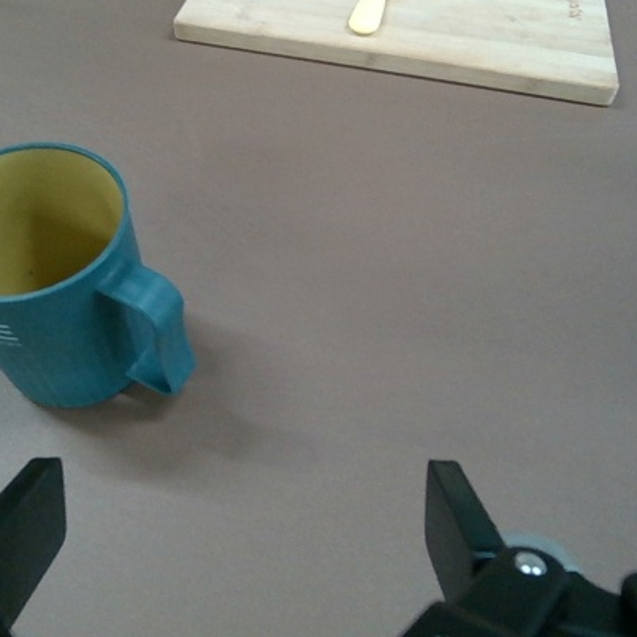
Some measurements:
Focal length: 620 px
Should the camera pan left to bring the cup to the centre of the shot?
yes
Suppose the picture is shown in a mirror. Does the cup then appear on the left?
no
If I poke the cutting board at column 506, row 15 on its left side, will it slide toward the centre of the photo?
no
